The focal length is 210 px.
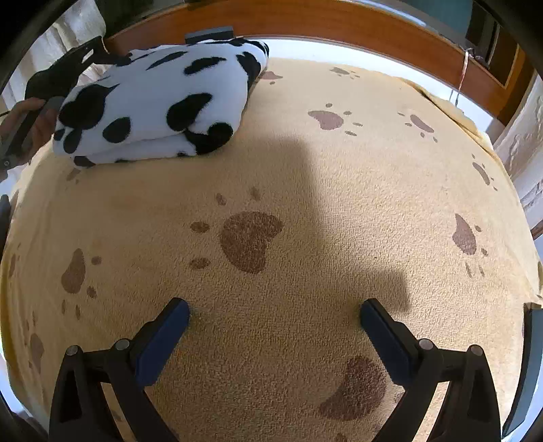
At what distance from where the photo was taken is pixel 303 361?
9.3 cm

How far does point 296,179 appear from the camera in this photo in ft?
0.496

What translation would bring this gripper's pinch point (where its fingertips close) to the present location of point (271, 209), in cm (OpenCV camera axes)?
(-0.2, -5.5, 0.9)

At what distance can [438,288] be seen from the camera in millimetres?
108

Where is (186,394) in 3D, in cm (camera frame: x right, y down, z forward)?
(-4.7, 8.4, 8.0)

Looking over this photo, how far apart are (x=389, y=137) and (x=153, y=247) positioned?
24.6 centimetres

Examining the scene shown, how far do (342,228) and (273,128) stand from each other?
0.123 m

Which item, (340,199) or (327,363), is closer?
(327,363)

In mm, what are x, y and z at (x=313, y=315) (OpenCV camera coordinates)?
(22, 42, 105)

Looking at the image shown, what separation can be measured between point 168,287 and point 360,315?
0.113 metres

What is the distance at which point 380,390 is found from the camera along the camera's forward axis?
0.080 m

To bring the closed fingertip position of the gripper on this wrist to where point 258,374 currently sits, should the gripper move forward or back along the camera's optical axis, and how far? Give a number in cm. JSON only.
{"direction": "back", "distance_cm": 4.0}

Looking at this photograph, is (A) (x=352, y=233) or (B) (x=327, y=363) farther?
(A) (x=352, y=233)

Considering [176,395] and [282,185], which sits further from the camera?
[282,185]

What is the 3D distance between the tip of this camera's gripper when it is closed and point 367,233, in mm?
73

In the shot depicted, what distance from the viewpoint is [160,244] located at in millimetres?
126

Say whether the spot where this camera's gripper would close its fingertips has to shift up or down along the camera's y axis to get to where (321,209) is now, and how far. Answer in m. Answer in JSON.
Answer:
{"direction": "up", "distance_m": 0.055}

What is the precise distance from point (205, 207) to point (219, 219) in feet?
0.050

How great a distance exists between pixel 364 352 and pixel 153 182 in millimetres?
197

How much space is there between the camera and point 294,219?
135mm

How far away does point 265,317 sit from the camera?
0.105 meters

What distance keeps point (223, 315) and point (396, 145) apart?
22.2 cm

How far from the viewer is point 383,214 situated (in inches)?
5.38

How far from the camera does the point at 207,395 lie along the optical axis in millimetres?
82

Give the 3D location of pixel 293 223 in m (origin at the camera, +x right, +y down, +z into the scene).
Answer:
(0.013, -0.009, 0.133)
